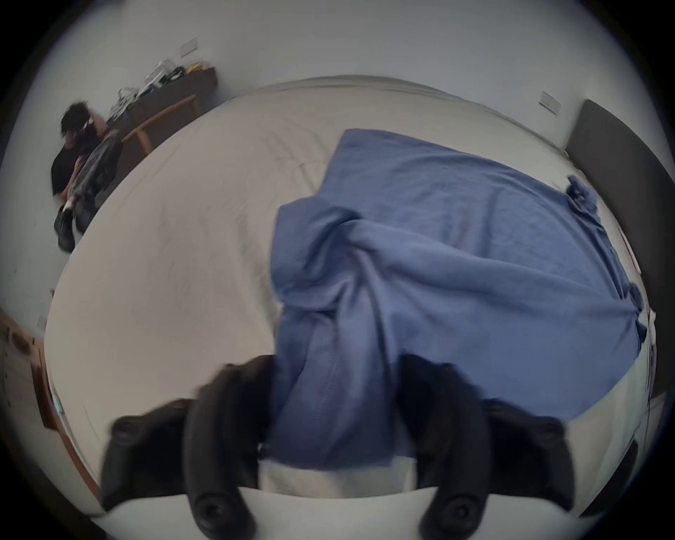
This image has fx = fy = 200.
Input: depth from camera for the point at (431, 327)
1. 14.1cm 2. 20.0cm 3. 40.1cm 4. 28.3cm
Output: 1
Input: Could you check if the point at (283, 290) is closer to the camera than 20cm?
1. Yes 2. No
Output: 1
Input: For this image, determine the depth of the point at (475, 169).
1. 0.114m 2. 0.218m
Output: 2
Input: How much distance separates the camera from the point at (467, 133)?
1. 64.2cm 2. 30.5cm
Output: 2
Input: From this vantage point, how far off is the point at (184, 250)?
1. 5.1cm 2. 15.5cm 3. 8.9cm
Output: 2
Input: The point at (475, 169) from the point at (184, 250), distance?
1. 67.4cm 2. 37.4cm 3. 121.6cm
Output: 2
